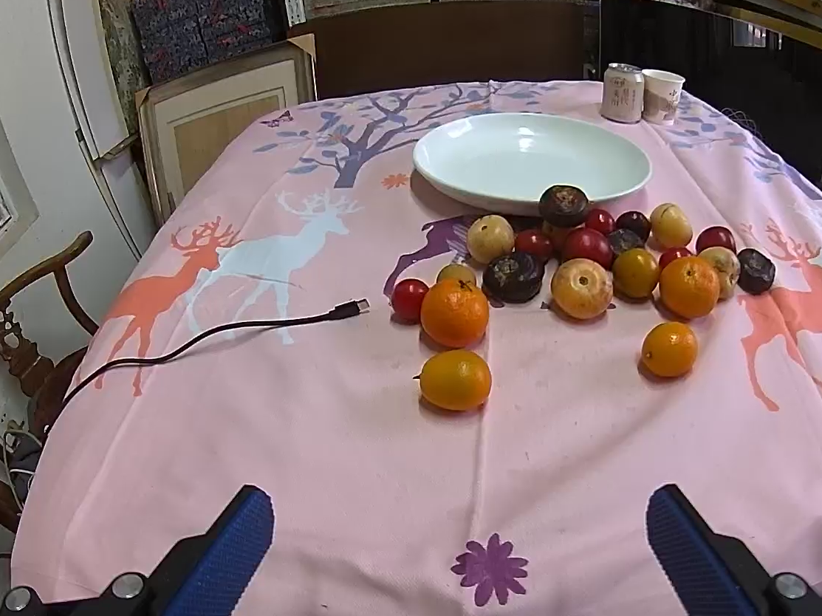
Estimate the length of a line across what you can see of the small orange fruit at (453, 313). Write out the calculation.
Physical span ≈ 4.3 cm
Endpoints: (420, 313), (488, 313)
Apparent span = 488 − 420 = 68 px
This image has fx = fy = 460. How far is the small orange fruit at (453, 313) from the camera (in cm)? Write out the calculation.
Depth = focal length × physical span / apparent span = 460 × 4.3 / 68 = 29.1 cm
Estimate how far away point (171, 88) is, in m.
1.067
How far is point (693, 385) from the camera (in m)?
0.268
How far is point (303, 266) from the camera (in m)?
0.375
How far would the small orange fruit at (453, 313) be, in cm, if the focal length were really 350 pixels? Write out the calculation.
Depth = focal length × physical span / apparent span = 350 × 4.3 / 68 = 22.1 cm
